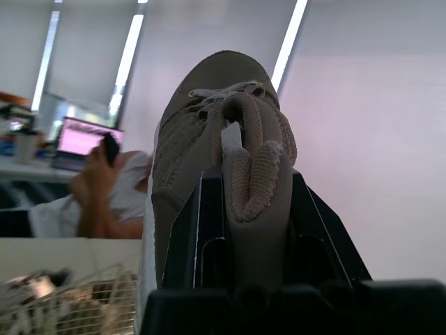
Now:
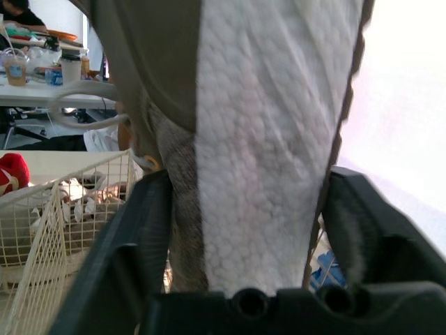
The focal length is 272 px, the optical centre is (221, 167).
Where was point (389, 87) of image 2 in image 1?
hidden
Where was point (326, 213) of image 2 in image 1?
on the gripper
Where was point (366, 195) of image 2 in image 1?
on the gripper
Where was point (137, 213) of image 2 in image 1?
on the gripper
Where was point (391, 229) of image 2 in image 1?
on the gripper
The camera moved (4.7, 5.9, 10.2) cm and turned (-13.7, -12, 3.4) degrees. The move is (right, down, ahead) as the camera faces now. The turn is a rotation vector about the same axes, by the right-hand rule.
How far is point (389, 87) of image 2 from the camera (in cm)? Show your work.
Match in image 1: hidden, so can't triangulate
Estimated depth ~ 46.8 cm
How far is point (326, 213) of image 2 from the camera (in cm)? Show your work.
Match in image 1: it moves with the camera, so can't triangulate
Estimated depth ~ 8.6 cm
